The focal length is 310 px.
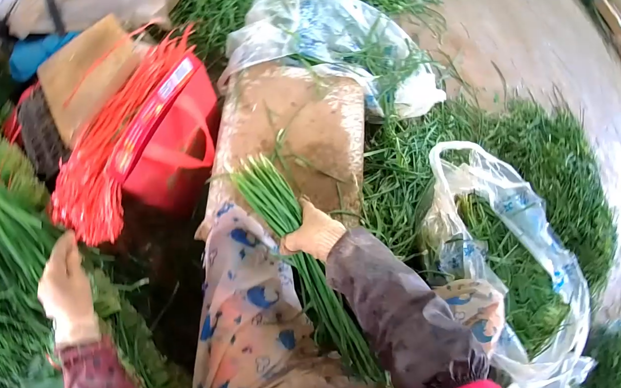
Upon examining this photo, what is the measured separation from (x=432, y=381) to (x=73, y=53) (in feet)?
3.535

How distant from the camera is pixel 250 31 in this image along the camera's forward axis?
67.5cm

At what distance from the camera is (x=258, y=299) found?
0.453 metres

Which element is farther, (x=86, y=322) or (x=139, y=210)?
(x=139, y=210)

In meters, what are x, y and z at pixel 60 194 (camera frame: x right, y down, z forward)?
(-0.438, -0.010, 0.411)

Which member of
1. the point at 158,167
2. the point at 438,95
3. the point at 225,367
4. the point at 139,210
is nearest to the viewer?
the point at 225,367

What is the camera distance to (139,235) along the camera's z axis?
32.96 inches

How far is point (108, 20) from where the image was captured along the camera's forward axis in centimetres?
66.6

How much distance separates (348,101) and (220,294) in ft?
1.674

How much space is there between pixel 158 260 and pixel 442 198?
767 millimetres

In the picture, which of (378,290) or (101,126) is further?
(101,126)

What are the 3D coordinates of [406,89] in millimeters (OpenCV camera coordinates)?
(268, -285, 775)

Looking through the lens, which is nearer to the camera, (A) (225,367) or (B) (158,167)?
(A) (225,367)

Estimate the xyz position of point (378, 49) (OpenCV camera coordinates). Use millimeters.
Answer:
(222, -448, 863)

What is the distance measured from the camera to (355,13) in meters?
0.833

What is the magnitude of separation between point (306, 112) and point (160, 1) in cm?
70.1

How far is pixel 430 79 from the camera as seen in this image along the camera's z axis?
76.6 centimetres

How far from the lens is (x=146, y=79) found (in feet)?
1.630

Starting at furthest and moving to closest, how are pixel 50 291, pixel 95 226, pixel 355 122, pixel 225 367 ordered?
pixel 355 122 → pixel 95 226 → pixel 225 367 → pixel 50 291

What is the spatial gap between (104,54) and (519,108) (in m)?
1.598

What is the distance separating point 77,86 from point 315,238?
746 mm

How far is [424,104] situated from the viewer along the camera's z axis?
2.614 feet

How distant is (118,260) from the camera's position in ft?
2.669
